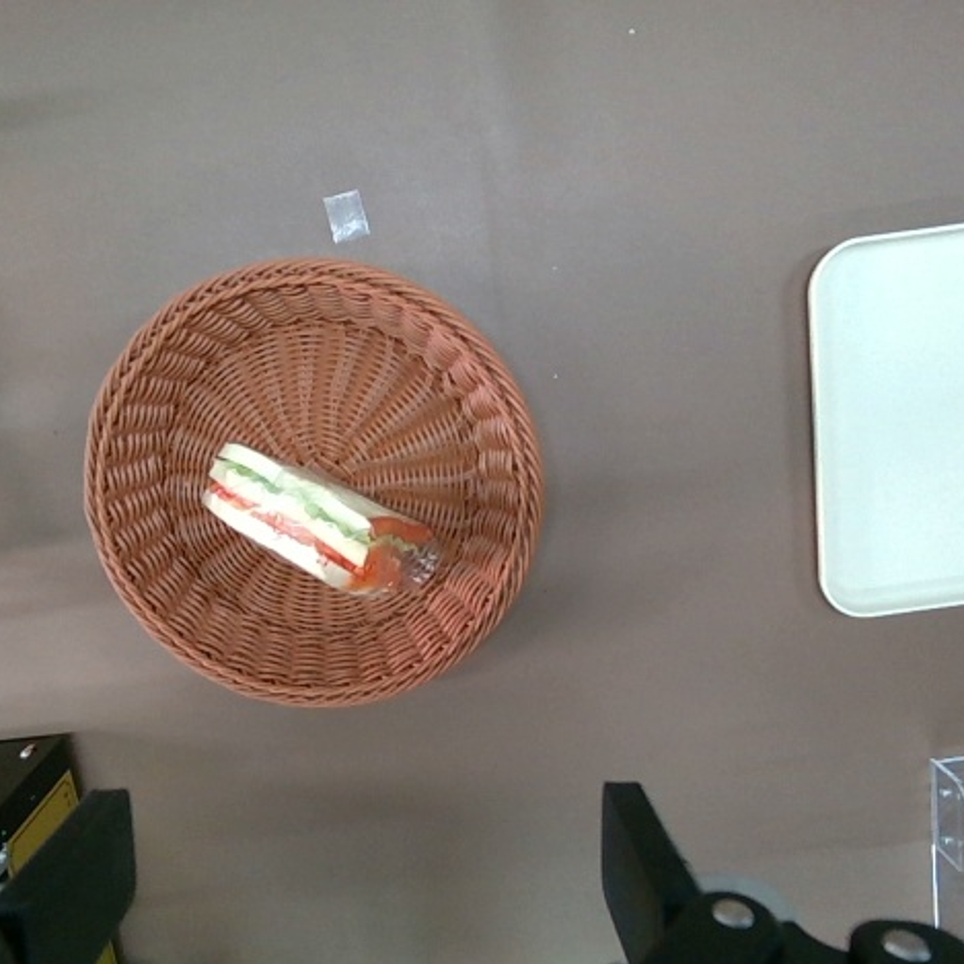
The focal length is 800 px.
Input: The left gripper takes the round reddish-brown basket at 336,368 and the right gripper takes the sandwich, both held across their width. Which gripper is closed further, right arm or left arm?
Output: Right arm.
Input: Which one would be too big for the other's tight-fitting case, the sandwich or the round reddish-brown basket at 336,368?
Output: The round reddish-brown basket.
